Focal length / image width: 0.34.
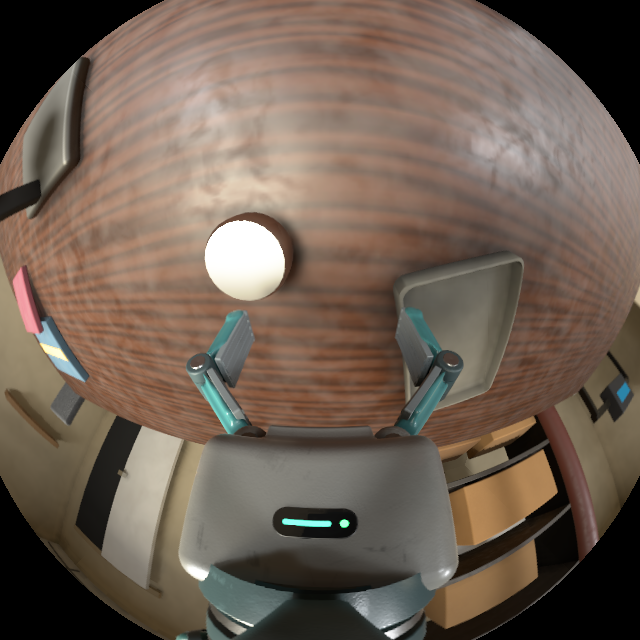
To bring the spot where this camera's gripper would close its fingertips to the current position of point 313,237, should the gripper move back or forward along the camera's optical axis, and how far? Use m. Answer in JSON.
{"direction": "forward", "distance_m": 0.023}

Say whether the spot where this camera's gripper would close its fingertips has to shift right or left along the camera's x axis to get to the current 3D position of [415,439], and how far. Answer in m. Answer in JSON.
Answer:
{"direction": "right", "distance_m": 0.024}

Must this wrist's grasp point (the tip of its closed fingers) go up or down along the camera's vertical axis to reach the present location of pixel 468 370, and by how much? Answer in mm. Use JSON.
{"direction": "down", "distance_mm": 69}

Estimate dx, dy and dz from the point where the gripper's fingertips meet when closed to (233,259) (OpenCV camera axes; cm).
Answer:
(-6.6, -4.7, 0.9)

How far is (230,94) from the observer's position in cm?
8.5

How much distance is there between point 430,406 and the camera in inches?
3.03

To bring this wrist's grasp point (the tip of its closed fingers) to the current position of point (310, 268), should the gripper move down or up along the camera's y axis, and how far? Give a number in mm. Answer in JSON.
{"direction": "up", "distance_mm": 45}

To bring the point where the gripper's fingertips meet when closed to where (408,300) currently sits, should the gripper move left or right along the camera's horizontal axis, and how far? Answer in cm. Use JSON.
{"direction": "right", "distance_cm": 7.9}

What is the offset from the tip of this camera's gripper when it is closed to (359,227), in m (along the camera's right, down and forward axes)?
(0.028, -0.073, 0.017)

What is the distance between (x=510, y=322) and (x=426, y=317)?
0.110 m

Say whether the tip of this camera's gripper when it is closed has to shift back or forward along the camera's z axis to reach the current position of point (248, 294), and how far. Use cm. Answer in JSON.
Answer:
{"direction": "forward", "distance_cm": 2.6}

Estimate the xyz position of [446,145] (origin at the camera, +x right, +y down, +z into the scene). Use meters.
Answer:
(0.097, -0.134, 0.105)

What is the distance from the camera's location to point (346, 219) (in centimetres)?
15.0

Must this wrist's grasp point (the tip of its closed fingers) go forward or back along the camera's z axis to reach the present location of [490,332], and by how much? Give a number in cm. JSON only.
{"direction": "forward", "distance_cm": 7.0}

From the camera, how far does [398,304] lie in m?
0.171

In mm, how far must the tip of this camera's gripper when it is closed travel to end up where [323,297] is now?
59

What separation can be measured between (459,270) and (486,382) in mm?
222

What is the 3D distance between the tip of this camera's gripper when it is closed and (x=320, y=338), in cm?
8.4

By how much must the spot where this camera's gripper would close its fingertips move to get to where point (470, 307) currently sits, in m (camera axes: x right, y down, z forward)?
(0.156, -0.015, 0.051)

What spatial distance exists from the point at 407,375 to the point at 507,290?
150 millimetres
